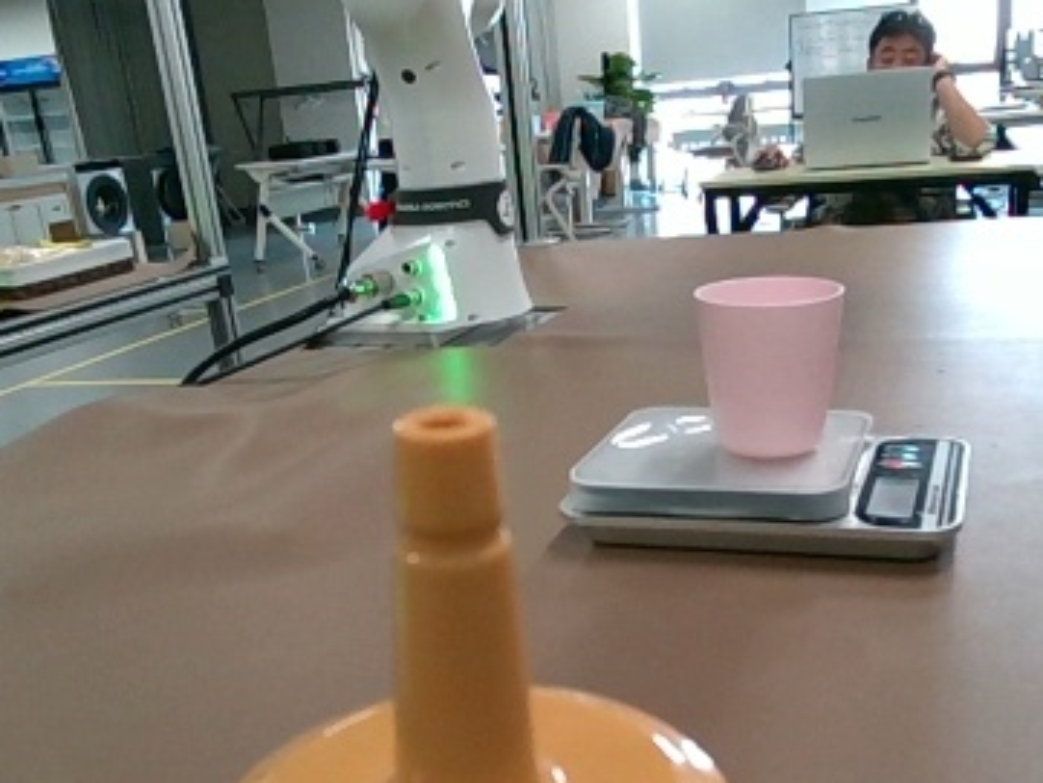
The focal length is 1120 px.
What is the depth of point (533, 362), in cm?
100.5
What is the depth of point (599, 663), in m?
0.464
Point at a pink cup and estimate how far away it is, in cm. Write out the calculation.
Pixel: (769, 327)
Opposite edges: (706, 366), (836, 366)
Span in the image = 836 − 706 = 130 px
Actual span ≈ 6.6 cm
Depth = focal length × actual span ÷ span in the image = 1120 × 6.6 ÷ 130 = 56.9 cm
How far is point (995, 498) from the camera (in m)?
0.603
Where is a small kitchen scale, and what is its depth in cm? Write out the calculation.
Pixel: (660, 486)
Opposite edges: (572, 469), (964, 490)
Span in the image = √((964 − 572)² + (490 − 469)²) = 393 px
Actual span ≈ 20.1 cm
Depth = focal length × actual span ÷ span in the image = 1120 × 20.1 ÷ 393 = 57.3 cm
